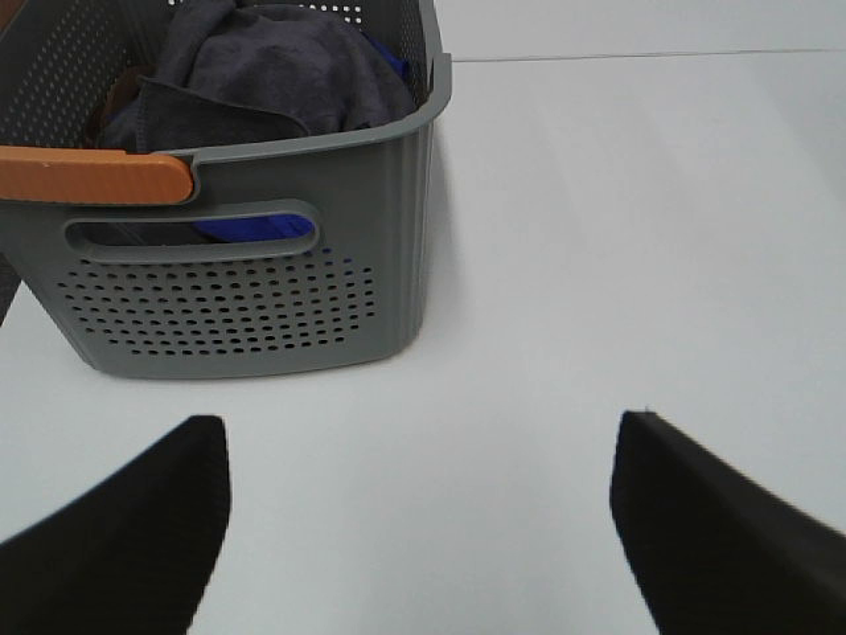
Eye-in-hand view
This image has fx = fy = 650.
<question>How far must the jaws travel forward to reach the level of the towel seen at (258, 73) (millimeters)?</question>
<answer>around 417 mm</answer>
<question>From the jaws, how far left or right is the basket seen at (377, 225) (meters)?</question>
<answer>left 0.019 m</answer>
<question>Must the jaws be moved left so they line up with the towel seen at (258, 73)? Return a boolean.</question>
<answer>true</answer>
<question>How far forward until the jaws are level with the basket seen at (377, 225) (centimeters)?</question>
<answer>around 21.9 cm</answer>
